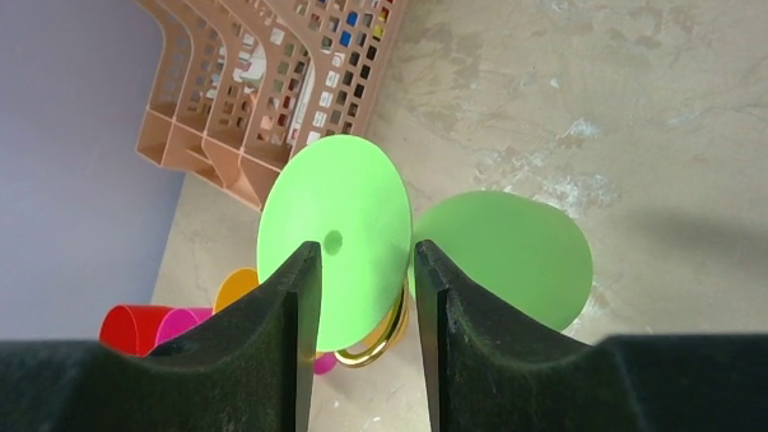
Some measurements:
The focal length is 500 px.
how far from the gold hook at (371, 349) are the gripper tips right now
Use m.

Around 0.036 m, I'd say.

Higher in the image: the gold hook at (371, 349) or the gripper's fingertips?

The gripper's fingertips are higher in the image.

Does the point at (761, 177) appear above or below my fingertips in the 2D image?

The point at (761, 177) appears above the fingertips in the 2D image.

